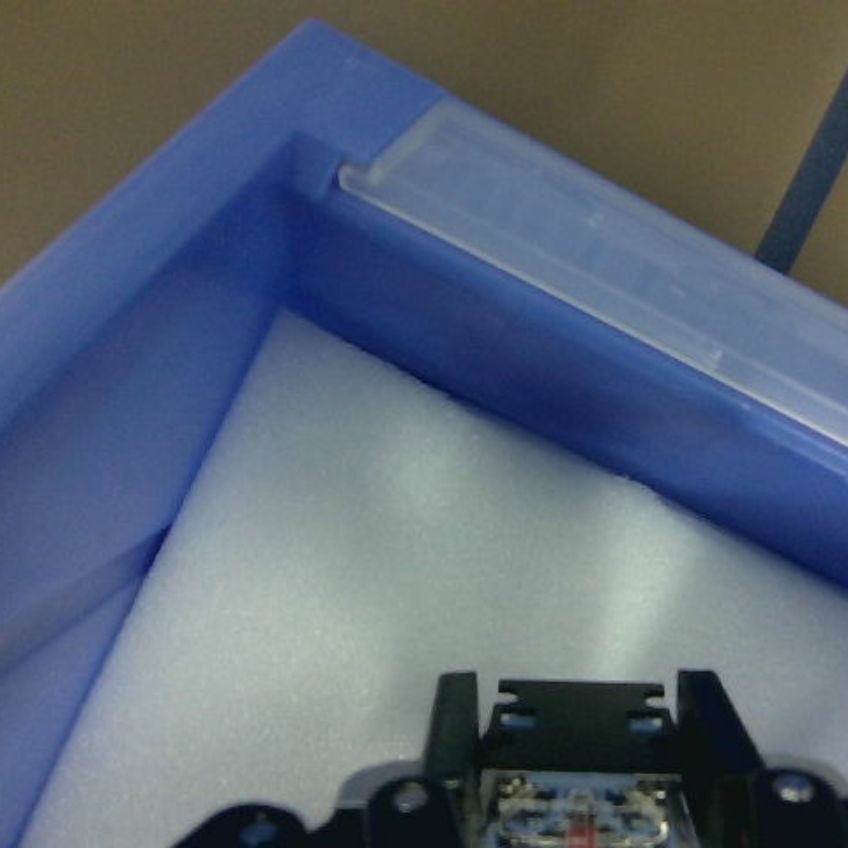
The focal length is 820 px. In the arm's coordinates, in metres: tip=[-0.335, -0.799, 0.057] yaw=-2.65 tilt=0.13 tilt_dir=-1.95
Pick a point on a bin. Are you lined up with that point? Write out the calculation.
Bin: at (341, 195)
Going straight down, the gripper lands at: (576, 719)
Offset right in the picture ≈ -0.040 m
Offset up in the picture ≈ 0.097 m
Picture right, in the arm's axes = (cos(yaw), sin(yaw)) = (cos(-2.65), sin(-2.65)) = (-0.882, -0.472)
Picture up, in the arm's axes = (-sin(yaw), cos(yaw)) = (0.472, -0.882)
Move = offset right * picture right + offset up * picture up = -0.040 * (-0.882, -0.472) + 0.097 * (0.472, -0.882) = (0.081, -0.067) m
Goal = tip + move = (-0.335, -0.799) + (0.081, -0.067) = (-0.254, -0.866) m
Distance to move = sqrt(0.081^2 + (-0.067)^2) = 0.105 m
Lined up (within 0.02 m)? 0.105 >= 0.02, so no
